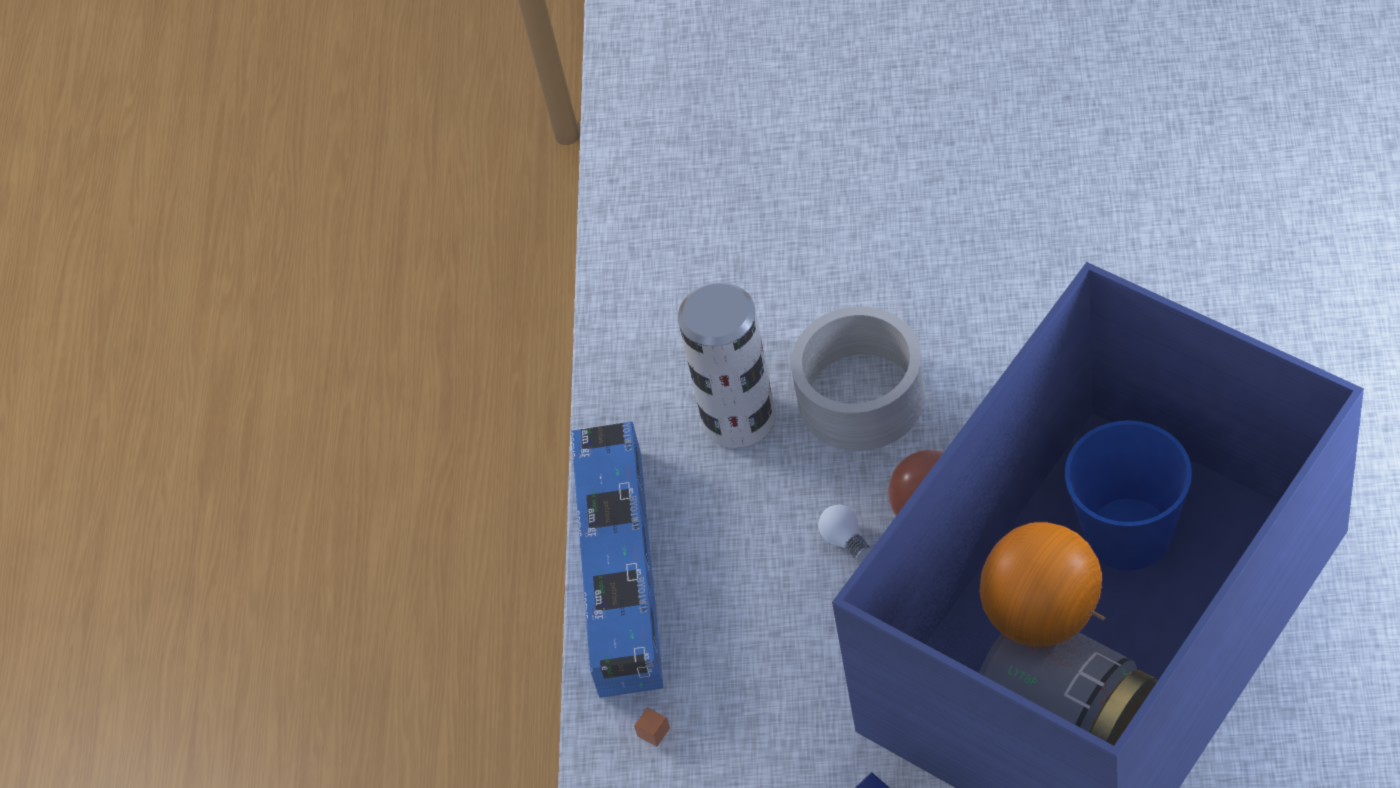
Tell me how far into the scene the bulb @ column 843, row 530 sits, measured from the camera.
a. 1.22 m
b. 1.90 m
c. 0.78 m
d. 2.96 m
b
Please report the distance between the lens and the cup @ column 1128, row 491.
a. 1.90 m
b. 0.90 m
a
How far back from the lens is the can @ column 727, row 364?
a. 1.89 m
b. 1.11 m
a
